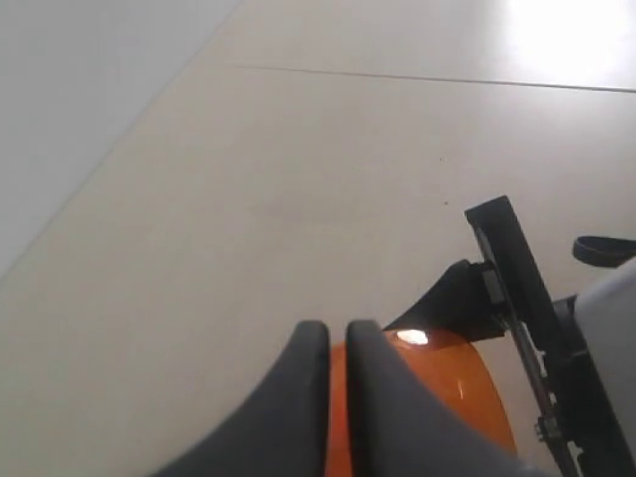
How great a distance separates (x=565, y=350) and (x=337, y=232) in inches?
12.26

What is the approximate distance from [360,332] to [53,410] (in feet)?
1.384

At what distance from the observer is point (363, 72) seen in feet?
2.259

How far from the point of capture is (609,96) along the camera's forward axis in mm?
592

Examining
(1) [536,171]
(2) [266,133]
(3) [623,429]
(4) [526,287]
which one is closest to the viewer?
(3) [623,429]

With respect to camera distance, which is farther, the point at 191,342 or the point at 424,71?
the point at 424,71

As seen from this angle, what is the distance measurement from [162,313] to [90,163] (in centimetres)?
23.0

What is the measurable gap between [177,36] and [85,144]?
0.197m

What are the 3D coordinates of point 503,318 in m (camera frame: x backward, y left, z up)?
(-0.268, -0.083, -0.036)

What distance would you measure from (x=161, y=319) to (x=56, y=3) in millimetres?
317

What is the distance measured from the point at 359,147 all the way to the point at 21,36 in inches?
12.64

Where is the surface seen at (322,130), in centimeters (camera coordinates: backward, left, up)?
(-63.1, -0.5, 11.3)

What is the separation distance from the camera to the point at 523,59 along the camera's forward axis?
656 millimetres

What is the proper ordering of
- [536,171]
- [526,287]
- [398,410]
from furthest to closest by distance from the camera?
[536,171], [526,287], [398,410]

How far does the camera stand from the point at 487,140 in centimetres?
57.9

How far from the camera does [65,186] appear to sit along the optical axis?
2.044 ft

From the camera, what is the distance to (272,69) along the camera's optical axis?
0.722 meters

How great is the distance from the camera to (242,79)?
2.357 ft

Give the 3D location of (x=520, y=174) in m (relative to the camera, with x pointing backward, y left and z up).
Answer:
(-0.543, -0.184, 0.058)

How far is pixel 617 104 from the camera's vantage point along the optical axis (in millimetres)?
582

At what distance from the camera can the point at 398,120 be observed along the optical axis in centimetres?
62.2

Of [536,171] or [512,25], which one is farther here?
[512,25]
